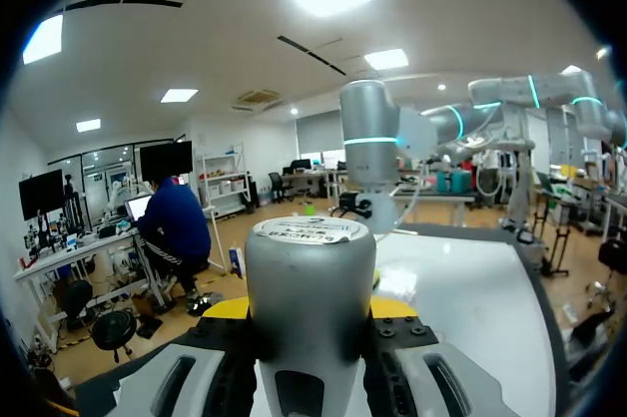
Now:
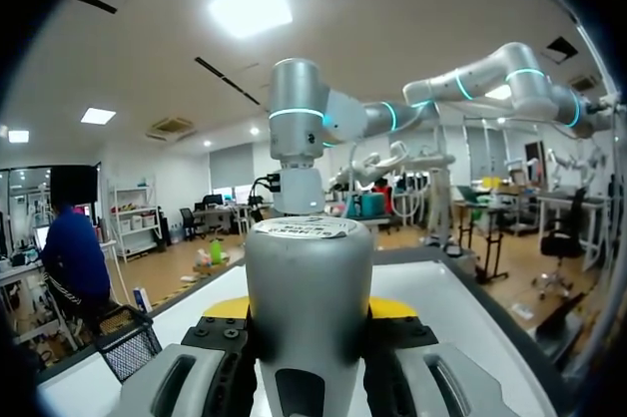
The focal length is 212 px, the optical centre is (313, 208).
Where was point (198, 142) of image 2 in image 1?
[285, 110]
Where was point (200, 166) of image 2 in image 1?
[287, 132]
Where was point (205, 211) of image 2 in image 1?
[293, 175]
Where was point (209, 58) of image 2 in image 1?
[292, 36]
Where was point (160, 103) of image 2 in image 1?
[244, 78]
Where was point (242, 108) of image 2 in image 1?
[328, 78]
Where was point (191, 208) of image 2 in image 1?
[279, 173]
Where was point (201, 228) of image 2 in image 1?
[289, 192]
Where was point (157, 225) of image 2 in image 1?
[246, 189]
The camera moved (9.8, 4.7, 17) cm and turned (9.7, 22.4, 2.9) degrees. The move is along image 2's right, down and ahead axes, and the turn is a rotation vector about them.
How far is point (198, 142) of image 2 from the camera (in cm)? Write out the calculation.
Match in image 1: (285, 110)
Lens distortion: too large to triangulate
Depth by eye ≈ 456.1 cm
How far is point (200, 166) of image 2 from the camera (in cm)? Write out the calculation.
Match in image 1: (287, 132)
Lens distortion: too large to triangulate
Depth by eye ≈ 534.5 cm
